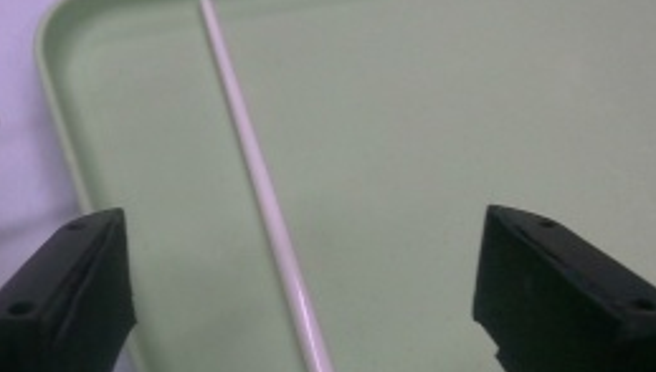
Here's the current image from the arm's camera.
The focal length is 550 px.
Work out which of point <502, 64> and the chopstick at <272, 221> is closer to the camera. chopstick at <272, 221>
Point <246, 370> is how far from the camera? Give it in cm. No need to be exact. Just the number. 14
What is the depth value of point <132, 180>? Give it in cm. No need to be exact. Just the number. 15
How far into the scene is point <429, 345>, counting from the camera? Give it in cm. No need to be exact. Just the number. 16
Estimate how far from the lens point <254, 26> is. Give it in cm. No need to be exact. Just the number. 20
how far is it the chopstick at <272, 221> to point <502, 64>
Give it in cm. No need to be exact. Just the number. 13
